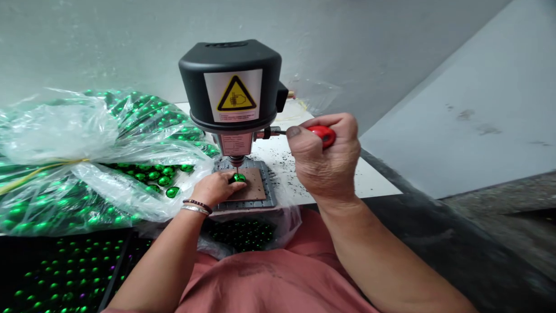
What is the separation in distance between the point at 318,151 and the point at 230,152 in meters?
0.113

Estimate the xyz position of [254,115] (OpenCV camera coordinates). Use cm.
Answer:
(-2.0, -4.6, 12.0)

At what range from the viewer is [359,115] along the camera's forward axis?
4.219 ft

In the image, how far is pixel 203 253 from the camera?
346 mm

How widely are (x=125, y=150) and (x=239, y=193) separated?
30.8 cm

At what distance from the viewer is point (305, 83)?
2.469 ft

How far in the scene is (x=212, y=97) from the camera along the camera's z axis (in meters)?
0.097

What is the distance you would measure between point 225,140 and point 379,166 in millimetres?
1647

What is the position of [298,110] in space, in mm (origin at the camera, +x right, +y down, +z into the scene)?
(86, -284, 725)

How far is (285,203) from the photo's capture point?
351 millimetres

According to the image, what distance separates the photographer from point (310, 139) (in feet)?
0.437

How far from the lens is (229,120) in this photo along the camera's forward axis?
11.3 cm

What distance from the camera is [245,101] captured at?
0.350ft

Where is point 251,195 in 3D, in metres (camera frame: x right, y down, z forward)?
(-0.058, 0.116, 0.319)

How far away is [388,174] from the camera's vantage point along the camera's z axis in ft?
4.731
